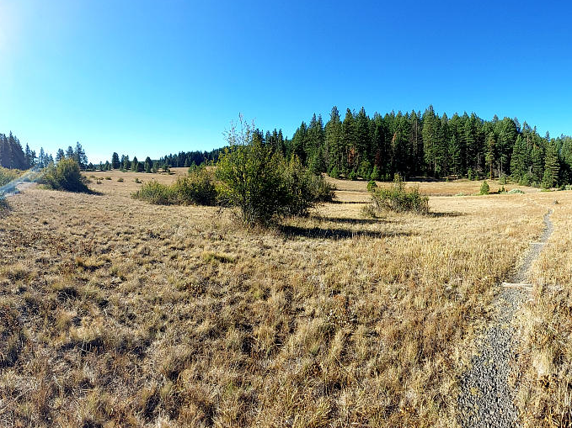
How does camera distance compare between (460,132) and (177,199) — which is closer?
(177,199)

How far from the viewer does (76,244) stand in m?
10.2

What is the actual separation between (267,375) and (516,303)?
5.62 m

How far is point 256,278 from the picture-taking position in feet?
28.6

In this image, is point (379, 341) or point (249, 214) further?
point (249, 214)

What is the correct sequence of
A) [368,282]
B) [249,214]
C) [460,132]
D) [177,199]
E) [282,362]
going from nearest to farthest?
[282,362] → [368,282] → [249,214] → [177,199] → [460,132]

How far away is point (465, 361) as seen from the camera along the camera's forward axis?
19.6 ft

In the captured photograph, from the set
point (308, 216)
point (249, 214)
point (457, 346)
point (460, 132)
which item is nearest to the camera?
point (457, 346)

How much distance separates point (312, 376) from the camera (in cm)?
519

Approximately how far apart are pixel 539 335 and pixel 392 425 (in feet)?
11.8

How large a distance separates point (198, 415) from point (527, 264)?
34.1 ft

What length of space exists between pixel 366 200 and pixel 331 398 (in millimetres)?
40679

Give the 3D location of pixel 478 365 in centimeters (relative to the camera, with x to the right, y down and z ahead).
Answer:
(248, 214, 596)

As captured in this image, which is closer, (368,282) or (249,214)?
(368,282)

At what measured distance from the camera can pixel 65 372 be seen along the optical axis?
424cm

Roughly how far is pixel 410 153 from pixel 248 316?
83272 mm

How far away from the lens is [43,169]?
3416cm

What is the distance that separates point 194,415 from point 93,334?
2.36m

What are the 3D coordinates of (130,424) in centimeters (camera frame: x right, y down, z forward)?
(-175, 228, 365)

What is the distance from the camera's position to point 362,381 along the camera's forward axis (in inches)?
204

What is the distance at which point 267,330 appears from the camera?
20.1 ft

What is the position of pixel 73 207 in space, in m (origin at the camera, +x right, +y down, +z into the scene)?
(-12.41, -0.36, 18.53)

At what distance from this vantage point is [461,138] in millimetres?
87064
